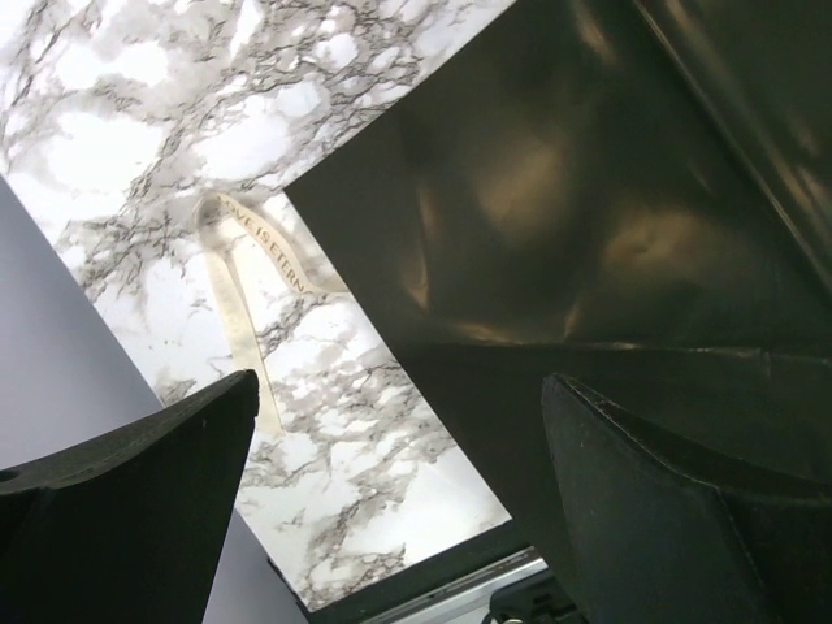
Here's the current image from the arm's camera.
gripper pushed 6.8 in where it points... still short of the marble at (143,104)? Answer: Yes
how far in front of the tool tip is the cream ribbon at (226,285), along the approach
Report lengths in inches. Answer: 7.7
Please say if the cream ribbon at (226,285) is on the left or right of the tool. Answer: left
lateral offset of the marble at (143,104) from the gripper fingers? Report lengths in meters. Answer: 0.204 left
